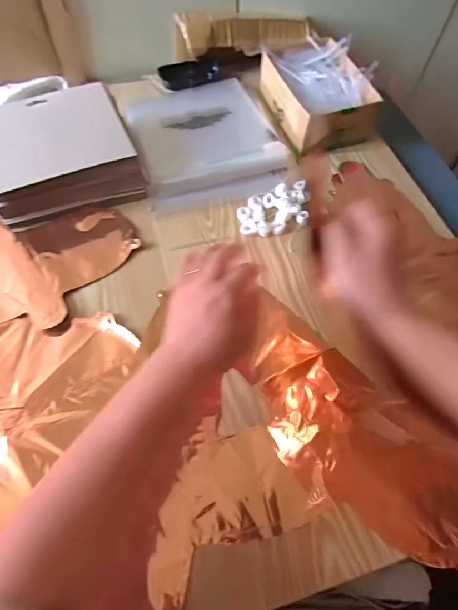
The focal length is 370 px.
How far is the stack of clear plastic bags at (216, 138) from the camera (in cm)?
60.2
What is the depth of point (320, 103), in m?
0.573
